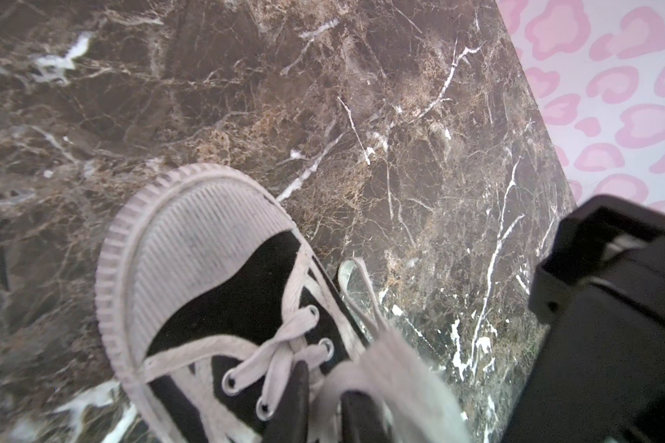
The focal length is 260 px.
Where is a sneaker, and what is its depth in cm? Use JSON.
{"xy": [221, 304], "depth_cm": 10.6}
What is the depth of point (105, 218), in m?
0.12
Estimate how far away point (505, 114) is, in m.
0.38
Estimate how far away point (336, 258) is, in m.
0.18
